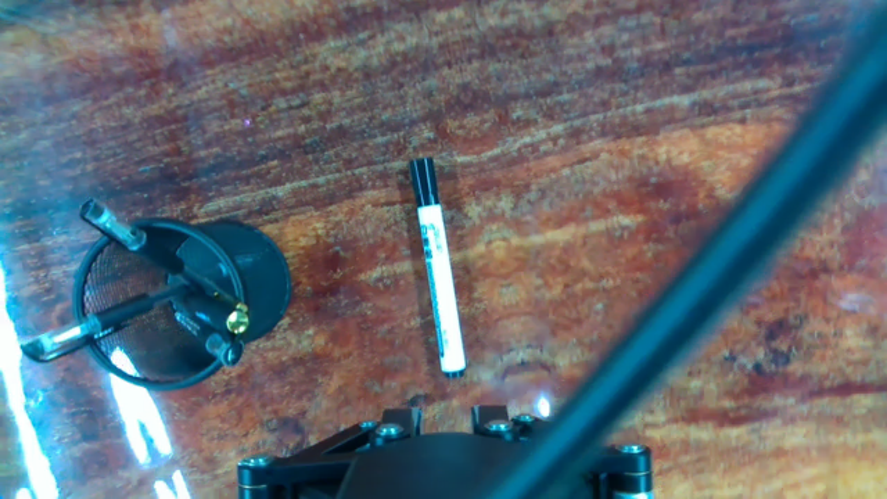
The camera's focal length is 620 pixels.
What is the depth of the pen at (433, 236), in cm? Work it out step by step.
Real size: about 14.2 cm
Opposite edges: (421, 160), (456, 377)
Apparent size = sqrt((456 - 421)^2 + (377 - 160)^2) = 220 px
Distance from the camera = focal length * real size / apparent size = 620 * 14.2 / 220 = 40.0 cm
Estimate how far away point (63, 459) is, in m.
0.44
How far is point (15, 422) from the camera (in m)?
0.44
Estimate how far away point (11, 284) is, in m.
0.43
